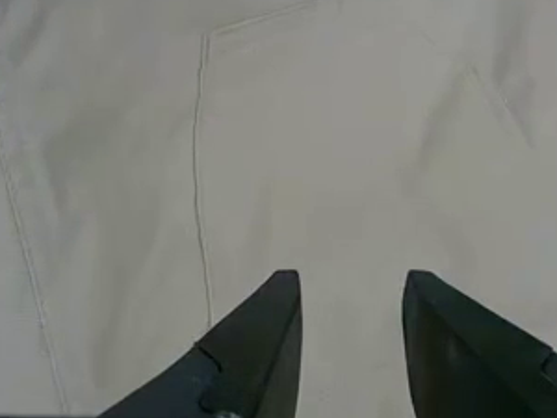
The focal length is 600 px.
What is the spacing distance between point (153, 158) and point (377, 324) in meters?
0.106

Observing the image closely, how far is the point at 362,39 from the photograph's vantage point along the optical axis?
257mm

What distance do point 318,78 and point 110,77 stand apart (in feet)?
0.279

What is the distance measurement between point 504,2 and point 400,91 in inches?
2.82

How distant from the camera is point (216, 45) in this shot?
24.9cm

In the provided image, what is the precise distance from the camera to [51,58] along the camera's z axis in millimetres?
241

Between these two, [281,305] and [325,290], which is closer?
[281,305]

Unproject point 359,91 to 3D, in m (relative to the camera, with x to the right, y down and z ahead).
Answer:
(0.034, -0.049, 0.250)

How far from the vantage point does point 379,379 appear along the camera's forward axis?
0.217m

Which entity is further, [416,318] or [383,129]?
[383,129]

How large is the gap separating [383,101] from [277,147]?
1.95 inches

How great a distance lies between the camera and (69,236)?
0.224 meters

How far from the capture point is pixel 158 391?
64mm

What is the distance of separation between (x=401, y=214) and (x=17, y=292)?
5.78 inches

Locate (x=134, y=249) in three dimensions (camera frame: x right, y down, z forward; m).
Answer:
(-0.054, 0.015, 0.225)

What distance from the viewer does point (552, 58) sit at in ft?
0.865

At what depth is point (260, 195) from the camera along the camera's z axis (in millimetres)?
234

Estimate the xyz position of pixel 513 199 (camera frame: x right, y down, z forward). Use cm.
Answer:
(9.4, -0.4, 24.0)

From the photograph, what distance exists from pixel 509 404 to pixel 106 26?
0.227 meters

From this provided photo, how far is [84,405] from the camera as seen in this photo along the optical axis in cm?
20.9

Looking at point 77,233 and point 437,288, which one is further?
point 77,233
